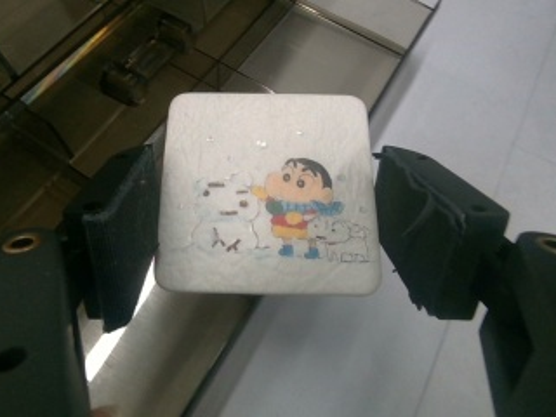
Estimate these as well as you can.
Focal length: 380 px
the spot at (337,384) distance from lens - 12.9 cm
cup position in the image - Not in frame
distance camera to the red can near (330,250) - No red can in view
